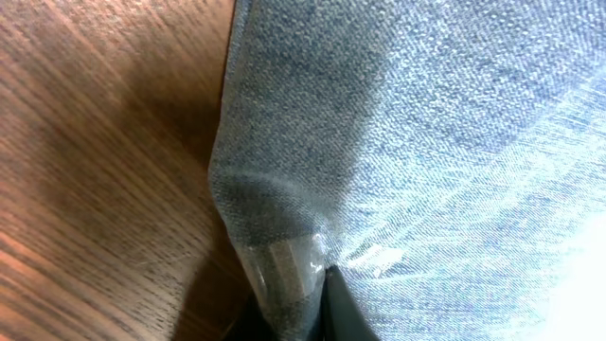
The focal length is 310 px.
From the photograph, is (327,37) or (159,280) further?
(159,280)

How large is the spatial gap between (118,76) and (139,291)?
6.6cm

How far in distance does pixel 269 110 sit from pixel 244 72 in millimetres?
12

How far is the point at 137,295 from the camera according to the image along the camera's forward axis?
9.7 cm

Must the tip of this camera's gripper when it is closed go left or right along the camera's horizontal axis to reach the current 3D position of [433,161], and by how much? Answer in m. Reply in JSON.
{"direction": "right", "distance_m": 0.042}

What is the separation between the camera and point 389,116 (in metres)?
0.09

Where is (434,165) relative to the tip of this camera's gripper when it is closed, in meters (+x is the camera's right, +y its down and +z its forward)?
(0.042, -0.036, 0.001)

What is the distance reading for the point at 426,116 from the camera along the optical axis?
0.09m

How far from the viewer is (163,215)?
0.301 feet

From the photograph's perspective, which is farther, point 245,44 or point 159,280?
point 159,280

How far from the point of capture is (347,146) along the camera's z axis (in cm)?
8.8

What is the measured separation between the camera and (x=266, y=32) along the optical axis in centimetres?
7.6

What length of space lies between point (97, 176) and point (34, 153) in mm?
14

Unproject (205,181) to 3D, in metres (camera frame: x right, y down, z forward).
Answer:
(-0.029, 0.003, 0.093)

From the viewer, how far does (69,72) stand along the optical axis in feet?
0.24

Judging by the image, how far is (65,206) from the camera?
0.08 m

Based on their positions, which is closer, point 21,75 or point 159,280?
point 21,75

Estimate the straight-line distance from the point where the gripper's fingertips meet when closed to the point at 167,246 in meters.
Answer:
0.04

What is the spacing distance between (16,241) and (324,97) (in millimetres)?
90

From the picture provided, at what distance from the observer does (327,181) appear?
9.1cm

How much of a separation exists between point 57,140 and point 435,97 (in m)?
0.10

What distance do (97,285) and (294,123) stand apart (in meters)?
0.08

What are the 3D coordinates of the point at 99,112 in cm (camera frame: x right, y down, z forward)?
(-5.1, -1.5, 7.7)

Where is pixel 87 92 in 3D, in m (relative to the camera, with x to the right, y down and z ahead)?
(-0.053, -0.019, 0.075)
